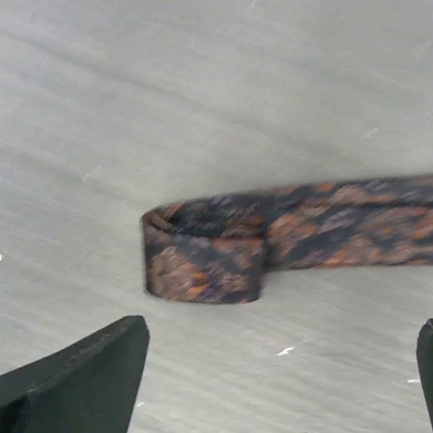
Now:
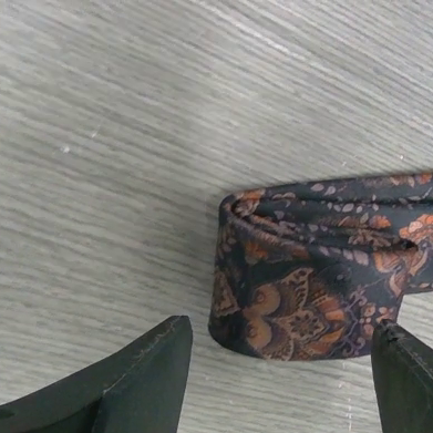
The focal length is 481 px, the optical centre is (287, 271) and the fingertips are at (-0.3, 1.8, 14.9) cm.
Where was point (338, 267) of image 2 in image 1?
[190, 246]
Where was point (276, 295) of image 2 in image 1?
[160, 262]
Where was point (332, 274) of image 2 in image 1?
[188, 250]
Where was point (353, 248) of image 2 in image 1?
[201, 235]
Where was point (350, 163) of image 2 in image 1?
[246, 180]
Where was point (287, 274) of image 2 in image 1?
[163, 249]
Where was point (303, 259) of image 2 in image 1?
[169, 241]
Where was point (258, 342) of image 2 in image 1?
[158, 289]
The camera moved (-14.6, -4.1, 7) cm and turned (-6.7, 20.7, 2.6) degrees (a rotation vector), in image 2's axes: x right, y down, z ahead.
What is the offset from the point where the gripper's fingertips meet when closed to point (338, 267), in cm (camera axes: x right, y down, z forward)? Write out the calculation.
Match in image 1: (190, 246)
Lens distortion: small
Corrected for the turn = (190, 246) rotated by (6.7, -20.7, -2.6) degrees = (-21, 189)
Shift in x = -21 - 338 = -359 px
Pixels from centre = -21 - 287 = -308 px
Depth = (focal length * move right - pixels from centre * move ahead) / shift = (481 * (-14.6) - (-308) * 7) / (-359) = (-7022.6 - (-2156)) / (-359) = -4866.6 / (-359) = 13.6 cm
Right of the camera = (x - centre x) * depth / focal length = (338 - 287) * 13.6 / 481 = 1.4 cm
Down from the camera = (y - centre y) * depth / focal length = (267 - 271) * 13.6 / 481 = -0.1 cm
Offset = (right, down, depth) - fingertips = (1.4, -0.1, 13.6) - (-0.3, 1.8, 14.9) = (1.7, -1.9, -1.3) cm
Would the fingertips close on that exact spot? no
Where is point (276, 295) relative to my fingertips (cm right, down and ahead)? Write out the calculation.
Match in image 1: (160, 262)
Lens distortion: small
Corrected for the turn = (160, 262) rotated by (6.7, -20.7, -2.6) degrees = (-60, 209)
Shift in x = -60 - 276 = -336 px
Pixels from centre = -60 - 287 = -347 px
Depth = (focal length * move right - pixels from centre * move ahead) / shift = (481 * (-14.6) - (-347) * 7) / (-336) = (-7022.6 - (-2429)) / (-336) = -4593.6 / (-336) = 13.7 cm
Right of the camera = (x - centre x) * depth / focal length = (276 - 287) * 13.7 / 481 = -0.3 cm
Down from the camera = (y - centre y) * depth / focal length = (295 - 271) * 13.7 / 481 = 0.7 cm
Offset = (right, down, depth) - fingertips = (-0.3, 0.7, 13.7) - (-0.3, 1.8, 14.9) = (0.0, -1.1, -1.2) cm
Would the fingertips close on that exact spot? maybe
